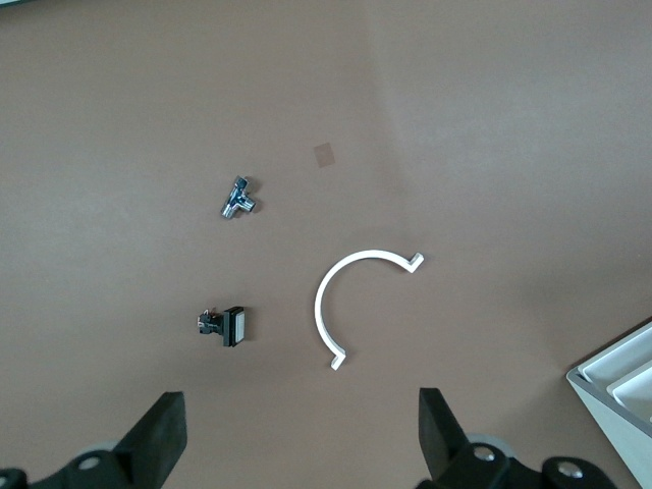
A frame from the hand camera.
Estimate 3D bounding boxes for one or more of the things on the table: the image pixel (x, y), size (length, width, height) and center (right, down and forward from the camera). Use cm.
- white curved plastic handle: [411, 266]; [19.7, 9.2, 2.3]; [3.9, 6.9, 54.7] cm

